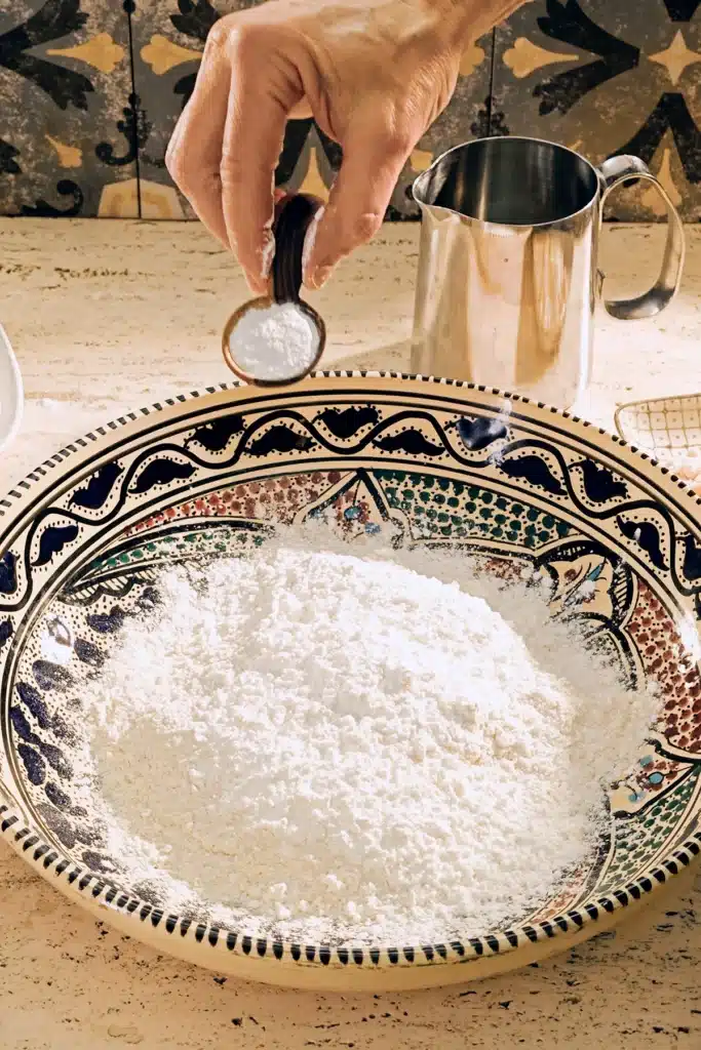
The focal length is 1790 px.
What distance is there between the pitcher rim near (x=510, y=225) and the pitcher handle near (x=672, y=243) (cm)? 10.9 cm.
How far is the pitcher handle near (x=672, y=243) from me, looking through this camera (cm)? 87.8 cm.
